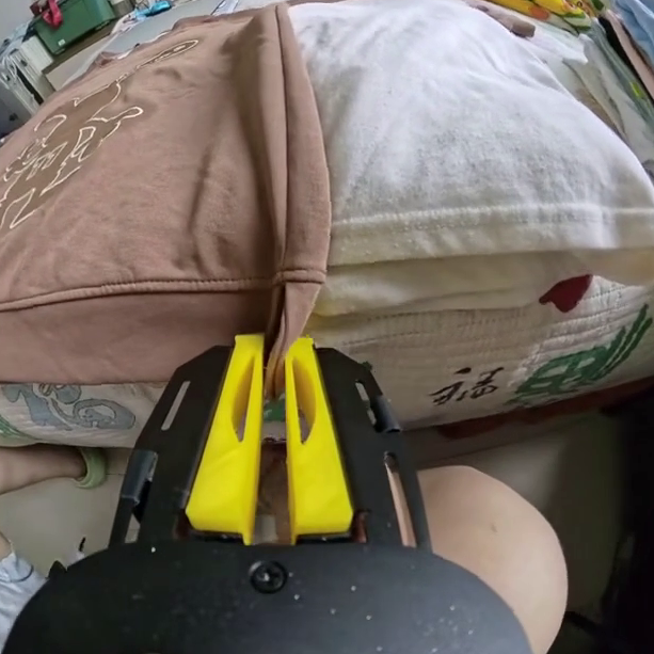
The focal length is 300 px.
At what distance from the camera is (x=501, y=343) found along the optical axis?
0.559ft

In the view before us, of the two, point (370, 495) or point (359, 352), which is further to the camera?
point (359, 352)

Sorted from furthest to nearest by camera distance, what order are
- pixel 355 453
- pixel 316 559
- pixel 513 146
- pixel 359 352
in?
pixel 359 352
pixel 513 146
pixel 355 453
pixel 316 559

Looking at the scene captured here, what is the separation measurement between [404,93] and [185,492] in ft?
0.63

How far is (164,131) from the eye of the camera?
0.587 ft

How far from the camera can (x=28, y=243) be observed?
0.15 m

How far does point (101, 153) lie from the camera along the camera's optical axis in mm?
174

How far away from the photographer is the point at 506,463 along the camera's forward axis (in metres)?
0.47

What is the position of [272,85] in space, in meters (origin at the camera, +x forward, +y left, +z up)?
(0.145, 0.026, 0.143)

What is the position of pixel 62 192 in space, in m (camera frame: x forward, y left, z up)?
(0.163, 0.200, 0.111)

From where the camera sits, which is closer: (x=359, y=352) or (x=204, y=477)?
(x=204, y=477)

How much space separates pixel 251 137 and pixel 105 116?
22.1 cm

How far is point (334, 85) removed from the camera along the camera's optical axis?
0.14 m

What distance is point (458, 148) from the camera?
11.9 cm

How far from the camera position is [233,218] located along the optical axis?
0.459ft

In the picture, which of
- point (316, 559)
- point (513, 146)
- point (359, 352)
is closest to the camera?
point (316, 559)

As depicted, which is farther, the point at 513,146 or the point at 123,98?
the point at 123,98

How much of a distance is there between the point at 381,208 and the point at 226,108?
0.15 metres

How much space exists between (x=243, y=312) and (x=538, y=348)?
0.611 ft

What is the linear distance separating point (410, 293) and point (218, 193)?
0.362 ft

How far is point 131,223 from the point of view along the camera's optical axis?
14.8 centimetres

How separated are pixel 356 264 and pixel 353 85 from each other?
0.10 meters

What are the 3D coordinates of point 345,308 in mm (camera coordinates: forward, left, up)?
(145, -9, 9)
